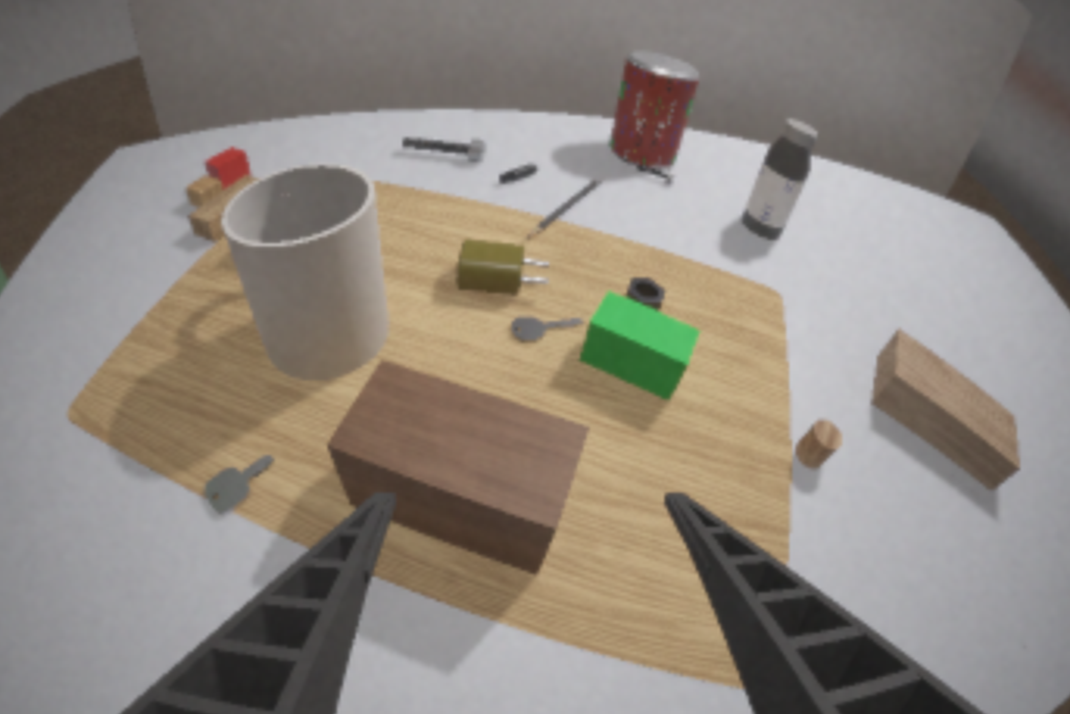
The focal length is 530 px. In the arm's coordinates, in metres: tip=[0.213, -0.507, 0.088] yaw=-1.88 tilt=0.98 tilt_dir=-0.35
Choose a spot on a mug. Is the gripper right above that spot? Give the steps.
Mug: at (319, 275)
Spot straight below the gripper: (506, 594)
Offset right in the picture ~ -0.095 m
Offset up in the picture ~ 0.125 m
Picture right, in the arm's axes = (cos(yaw), sin(yaw)) = (cos(-1.88), sin(-1.88)) = (-0.304, -0.953)
Picture up, in the arm's axes = (-sin(yaw), cos(yaw)) = (0.953, -0.304)
Move = offset right * picture right + offset up * picture up = -0.095 * (-0.304, -0.953) + 0.125 * (0.953, -0.304) = (0.148, 0.053) m
Target = tip + move = (0.213, -0.507) + (0.148, 0.053) = (0.361, -0.454) m
Distance to move = sqrt(0.148**2 + 0.053**2) = 0.157 m
Lined up (within 0.02 m)? 0.157 >= 0.02, so no
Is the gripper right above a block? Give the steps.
Block: at (460, 463)
Spot straight below the gripper: (506, 594)
Offset right in the picture ~ -0.022 m
Offset up in the picture ~ 0.037 m
Picture right, in the arm's axes = (cos(yaw), sin(yaw)) = (cos(-1.88), sin(-1.88)) = (-0.304, -0.953)
Picture up, in the arm's axes = (-sin(yaw), cos(yaw)) = (0.953, -0.304)
Move = offset right * picture right + offset up * picture up = -0.022 * (-0.304, -0.953) + 0.037 * (0.953, -0.304) = (0.042, 0.010) m
Target = tip + move = (0.213, -0.507) + (0.042, 0.010) = (0.255, -0.497) m
Distance to move = sqrt(0.042**2 + 0.010**2) = 0.043 m
Lined up (within 0.02 m)? 0.043 >= 0.02, so no
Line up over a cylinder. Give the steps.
Cylinder: at (818, 444)
Spot straight below the gripper: (506, 594)
Offset right in the picture ~ 0.181 m
Offset up in the picture ~ 0.074 m
Picture right, in the arm's axes = (cos(yaw), sin(yaw)) = (cos(-1.88), sin(-1.88)) = (-0.304, -0.953)
Picture up, in the arm's axes = (-sin(yaw), cos(yaw)) = (0.953, -0.304)
Move = offset right * picture right + offset up * picture up = 0.181 * (-0.304, -0.953) + 0.074 * (0.953, -0.304) = (0.015, -0.195) m
Target = tip + move = (0.213, -0.507) + (0.015, -0.195) = (0.228, -0.702) m
Distance to move = sqrt(0.015**2 + (-0.195)**2) = 0.196 m
Lined up before moving (within 0.02 m)? 0.196 >= 0.02, so no
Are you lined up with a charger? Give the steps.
Charger: at (494, 266)
Spot straight below the gripper: (506, 594)
Offset right in the picture ~ -0.008 m
Offset up in the picture ~ 0.200 m
Picture right, in the arm's axes = (cos(yaw), sin(yaw)) = (cos(-1.88), sin(-1.88)) = (-0.304, -0.953)
Picture up, in the arm's axes = (-sin(yaw), cos(yaw)) = (0.953, -0.304)
Move = offset right * picture right + offset up * picture up = -0.008 * (-0.304, -0.953) + 0.200 * (0.953, -0.304) = (0.193, -0.053) m
Target = tip + move = (0.213, -0.507) + (0.193, -0.053) = (0.406, -0.560) m
Distance to move = sqrt(0.193**2 + (-0.053)**2) = 0.200 m
Lined up (within 0.02 m)? 0.200 >= 0.02, so no
